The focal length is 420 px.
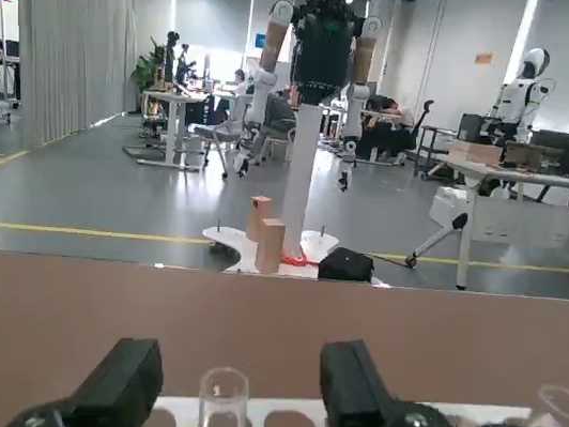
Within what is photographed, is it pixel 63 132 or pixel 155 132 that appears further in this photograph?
pixel 155 132

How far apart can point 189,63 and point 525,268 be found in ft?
16.745

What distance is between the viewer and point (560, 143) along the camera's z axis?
233.5 cm

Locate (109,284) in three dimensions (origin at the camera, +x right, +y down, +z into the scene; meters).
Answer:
(-0.194, 0.078, 0.449)

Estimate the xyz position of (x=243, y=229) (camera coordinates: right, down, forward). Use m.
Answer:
(-0.293, 0.113, 2.919)

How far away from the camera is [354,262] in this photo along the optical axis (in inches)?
78.27

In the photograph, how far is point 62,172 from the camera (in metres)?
3.565

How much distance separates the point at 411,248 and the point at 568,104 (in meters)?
3.242

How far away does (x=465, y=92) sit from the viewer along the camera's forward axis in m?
6.040

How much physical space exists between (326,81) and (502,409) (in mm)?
1829

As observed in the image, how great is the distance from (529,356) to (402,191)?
4.717 m

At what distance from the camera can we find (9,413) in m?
0.271

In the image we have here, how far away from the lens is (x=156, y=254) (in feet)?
7.584

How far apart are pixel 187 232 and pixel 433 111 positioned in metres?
5.142

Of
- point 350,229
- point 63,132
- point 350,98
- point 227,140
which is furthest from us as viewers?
point 63,132

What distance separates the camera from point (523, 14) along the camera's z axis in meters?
5.297

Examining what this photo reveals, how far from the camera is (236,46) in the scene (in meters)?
6.510

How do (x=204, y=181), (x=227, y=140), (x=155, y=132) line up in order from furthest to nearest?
(x=155, y=132) > (x=227, y=140) > (x=204, y=181)

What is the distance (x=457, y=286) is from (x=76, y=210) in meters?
2.464

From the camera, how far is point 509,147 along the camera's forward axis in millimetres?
2308

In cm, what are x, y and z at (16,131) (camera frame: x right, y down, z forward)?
(-328.5, -101.2, 493.3)

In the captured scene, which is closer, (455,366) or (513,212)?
(455,366)

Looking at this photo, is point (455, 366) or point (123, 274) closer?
point (455, 366)
